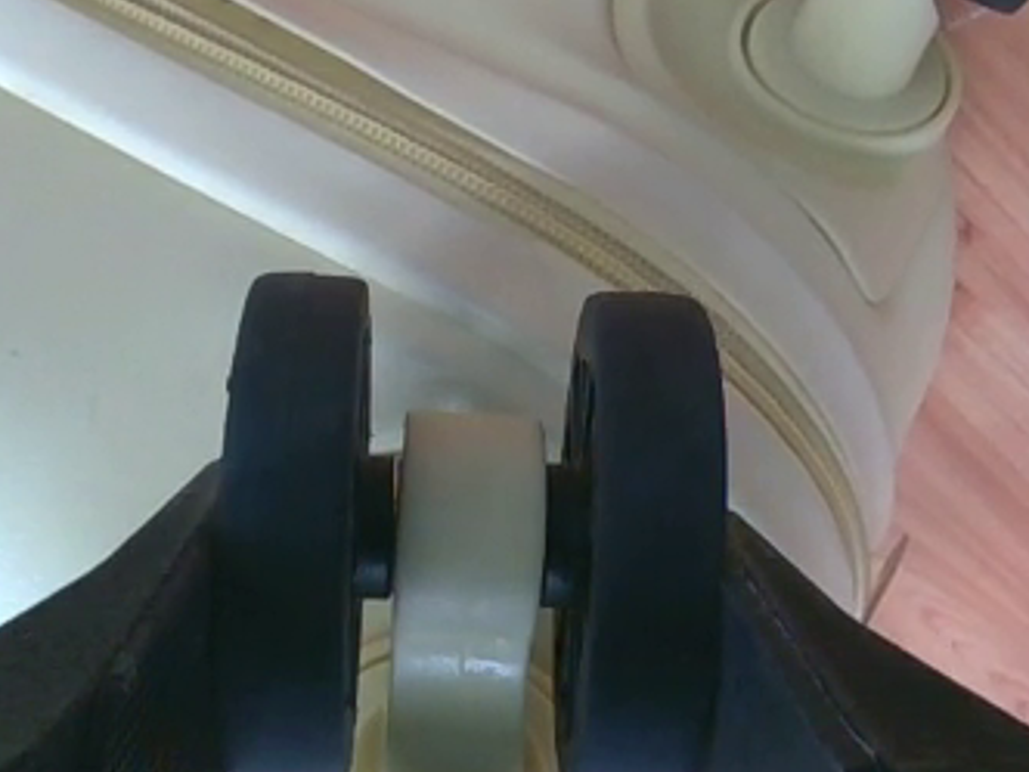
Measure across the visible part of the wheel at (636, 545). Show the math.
Real size ≈ 1.3 cm
Opposite edges: (585, 543), (724, 551)
Apparent size = √((724 − 585)² + (551 − 543)²) = 139 px
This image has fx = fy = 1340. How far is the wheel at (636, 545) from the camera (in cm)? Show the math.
Depth = focal length × real size / apparent size = 1340 × 1.3 / 139 = 12.5 cm
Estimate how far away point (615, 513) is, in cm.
12.3
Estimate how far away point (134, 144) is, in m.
0.208
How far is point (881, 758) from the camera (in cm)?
7.9
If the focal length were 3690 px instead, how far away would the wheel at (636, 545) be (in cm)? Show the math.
Depth = focal length × real size / apparent size = 3690 × 1.3 / 139 = 34.5 cm
